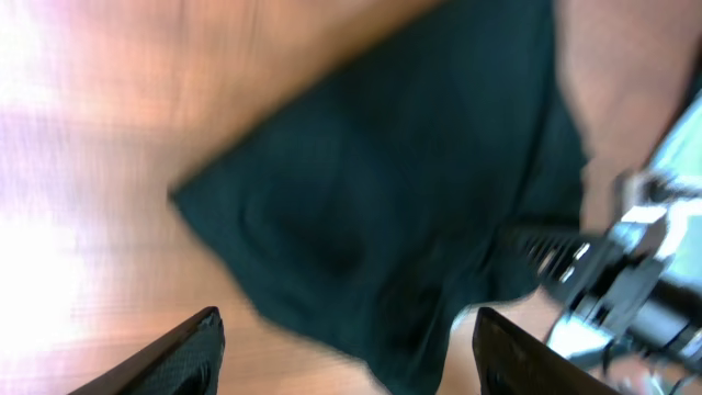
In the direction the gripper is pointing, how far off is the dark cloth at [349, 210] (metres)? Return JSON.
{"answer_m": 0.162}
